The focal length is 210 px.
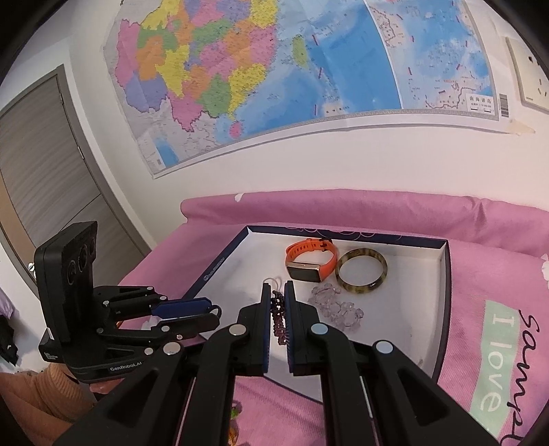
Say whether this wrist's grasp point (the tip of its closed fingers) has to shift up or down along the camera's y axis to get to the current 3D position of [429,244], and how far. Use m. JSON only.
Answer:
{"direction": "up", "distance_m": 0.028}

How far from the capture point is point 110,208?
107.7cm

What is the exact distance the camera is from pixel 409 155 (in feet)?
0.70

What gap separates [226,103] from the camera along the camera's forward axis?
12.14 inches

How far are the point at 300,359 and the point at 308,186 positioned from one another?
0.31 metres

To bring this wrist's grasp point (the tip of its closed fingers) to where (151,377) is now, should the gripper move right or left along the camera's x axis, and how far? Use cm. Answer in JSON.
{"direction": "left", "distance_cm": 4.1}

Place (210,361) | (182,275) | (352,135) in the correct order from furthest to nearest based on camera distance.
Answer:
(182,275) → (352,135) → (210,361)

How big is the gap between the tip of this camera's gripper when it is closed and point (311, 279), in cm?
11.9

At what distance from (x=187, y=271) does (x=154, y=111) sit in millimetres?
435

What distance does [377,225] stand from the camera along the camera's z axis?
0.918ft

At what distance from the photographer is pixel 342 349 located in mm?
62

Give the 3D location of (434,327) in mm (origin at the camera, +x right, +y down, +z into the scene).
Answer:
(147, 83, 140)

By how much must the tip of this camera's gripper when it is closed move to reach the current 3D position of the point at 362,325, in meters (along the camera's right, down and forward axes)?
(0.083, 0.049, 0.049)

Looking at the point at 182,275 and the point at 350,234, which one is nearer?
the point at 350,234

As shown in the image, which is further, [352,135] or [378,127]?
[352,135]

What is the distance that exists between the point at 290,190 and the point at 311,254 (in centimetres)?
14.1

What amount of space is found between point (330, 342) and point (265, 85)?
0.33 meters

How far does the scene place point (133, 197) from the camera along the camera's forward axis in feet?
3.34

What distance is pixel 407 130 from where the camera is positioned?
0.20m

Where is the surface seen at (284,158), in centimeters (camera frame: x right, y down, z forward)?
(1.5, -13.1, 33.3)

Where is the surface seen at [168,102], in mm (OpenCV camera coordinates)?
(-251, -317, 372)

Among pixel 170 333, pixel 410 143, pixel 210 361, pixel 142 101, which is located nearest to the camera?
pixel 210 361

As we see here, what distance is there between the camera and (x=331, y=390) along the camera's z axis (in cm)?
4.6

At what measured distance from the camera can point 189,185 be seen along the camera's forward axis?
561 millimetres

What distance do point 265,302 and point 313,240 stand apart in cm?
19.1

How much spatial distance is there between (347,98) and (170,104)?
40.0cm

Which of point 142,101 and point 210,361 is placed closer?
point 210,361
